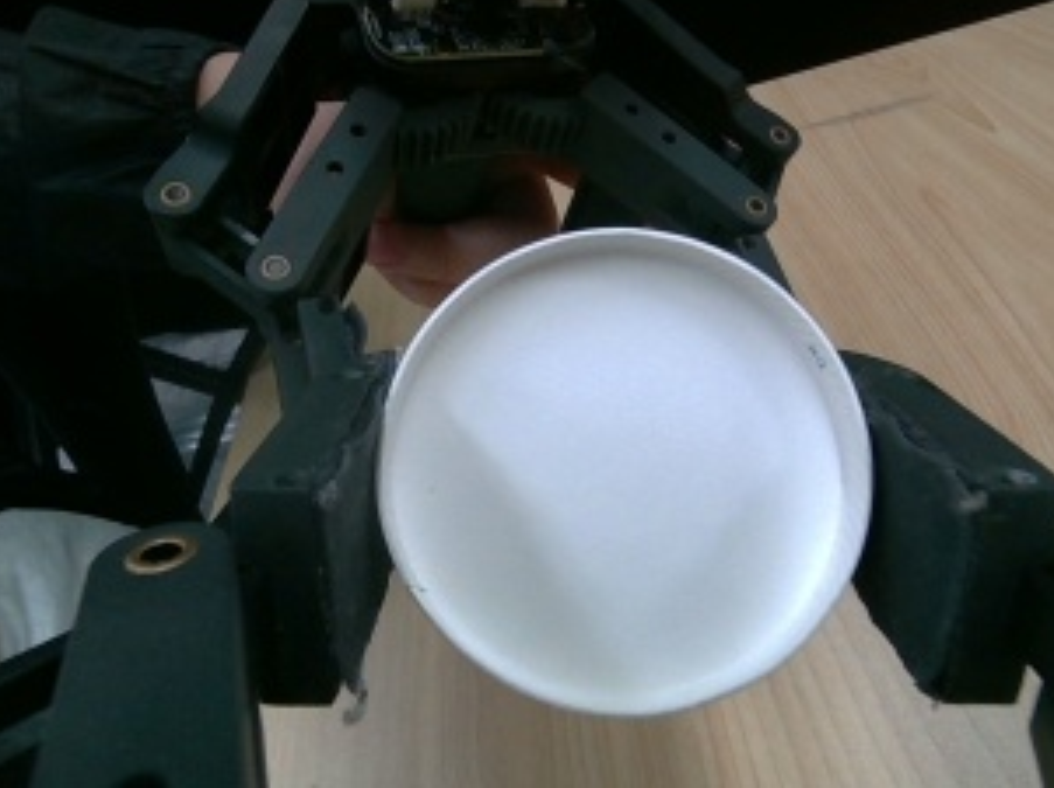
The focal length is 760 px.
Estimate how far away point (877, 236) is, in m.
0.353
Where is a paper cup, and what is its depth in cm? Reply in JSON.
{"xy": [625, 450], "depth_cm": 8.2}
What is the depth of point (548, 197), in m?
0.210
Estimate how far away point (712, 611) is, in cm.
7.9
